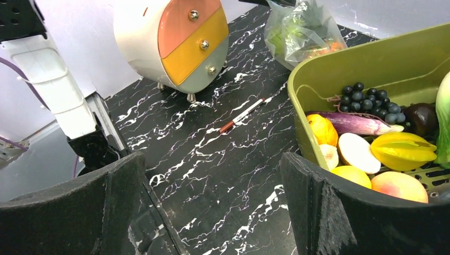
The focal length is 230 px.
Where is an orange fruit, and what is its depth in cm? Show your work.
Pixel: (325, 134)
Edge pixels: (316, 114), (331, 145)
Size in the image = √((331 - 316)² + (145 - 114)²) = 34 px
Actual size ≈ 5.7 cm
Depth = focal length × actual size / size in the image = 230 × 5.7 / 34 = 38.6 cm
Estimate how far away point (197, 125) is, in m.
0.582
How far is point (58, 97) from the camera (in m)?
0.388
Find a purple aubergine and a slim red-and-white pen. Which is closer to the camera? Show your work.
Purple aubergine: at (349, 123), depth ≈ 42.0 cm
Slim red-and-white pen: at (230, 124), depth ≈ 55.2 cm
Depths: 42.0 < 55.2
Closer: purple aubergine
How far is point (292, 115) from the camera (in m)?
0.537
